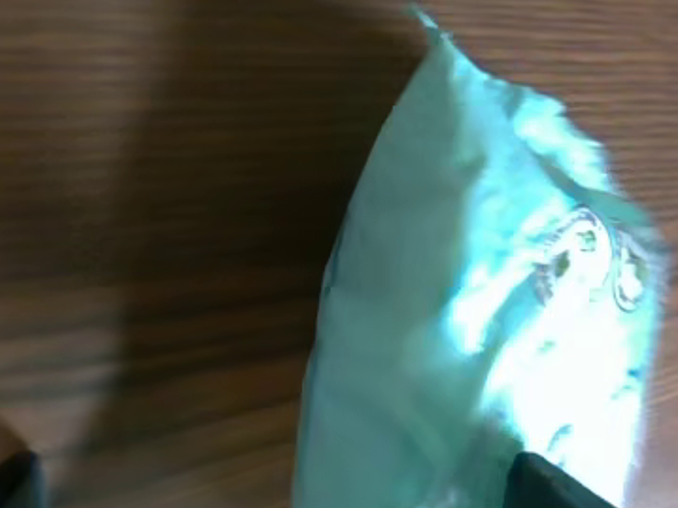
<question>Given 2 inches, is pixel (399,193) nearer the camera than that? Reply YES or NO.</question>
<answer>NO.</answer>
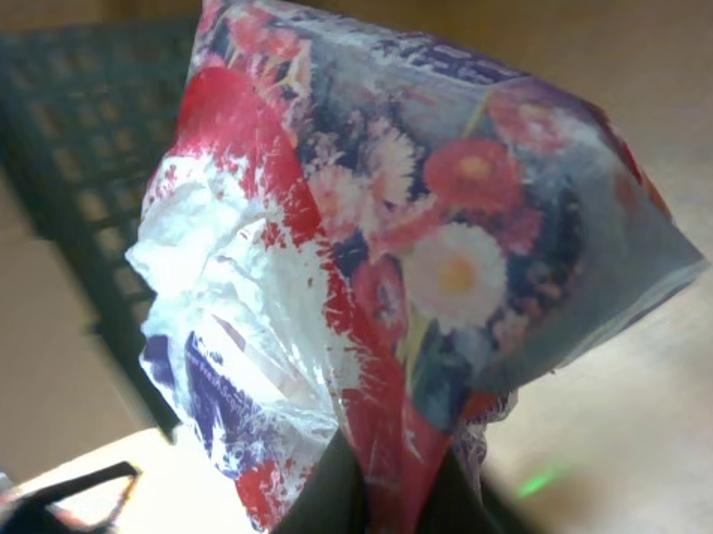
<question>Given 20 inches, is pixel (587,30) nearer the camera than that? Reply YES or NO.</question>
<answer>YES.</answer>
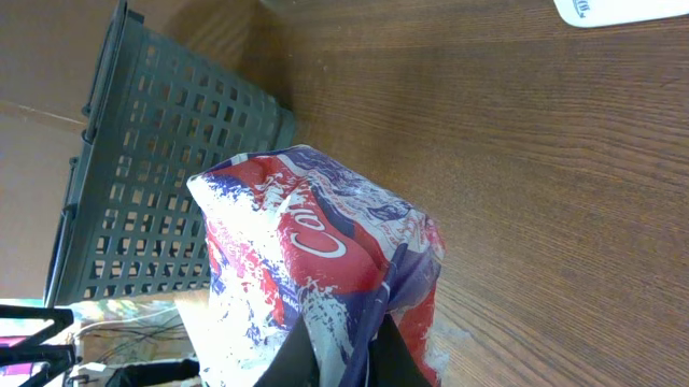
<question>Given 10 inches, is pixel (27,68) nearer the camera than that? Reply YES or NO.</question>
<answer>NO.</answer>
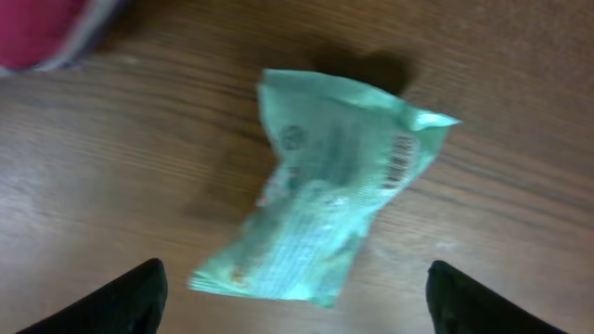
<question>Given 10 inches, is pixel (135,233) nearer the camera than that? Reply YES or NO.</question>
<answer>YES.</answer>
